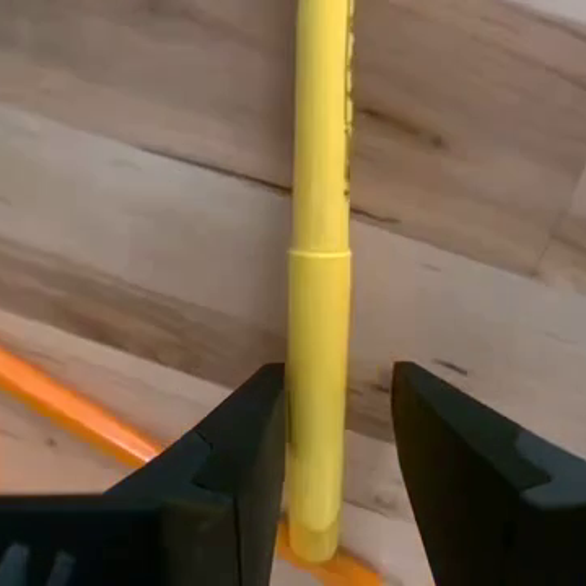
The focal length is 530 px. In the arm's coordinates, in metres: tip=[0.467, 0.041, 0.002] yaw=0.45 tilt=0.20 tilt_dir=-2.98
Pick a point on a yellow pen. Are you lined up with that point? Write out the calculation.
Yellow pen: at (318, 293)
Spot straight below the gripper: (345, 382)
Error right in the image ≈ -0.005 m
Error up in the image ≈ 0.021 m
Image right, in the arm's axes = (cos(yaw), sin(yaw)) = (cos(0.45), sin(0.45)) = (0.900, 0.435)
Image up, in the arm's axes = (-sin(yaw), cos(yaw)) = (-0.435, 0.900)
Move = error right × image right + error up × image up = -0.005 × (0.900, 0.435) + 0.021 × (-0.435, 0.900) = (-0.014, 0.017) m
Target = tip + move = (0.467, 0.041) + (-0.014, 0.017) = (0.453, 0.058) m
Length of the move = √((-0.014)² + 0.017²) = 0.022 m
Lined up (within 0.02 m)? 0.022 ≥ 0.02, so no
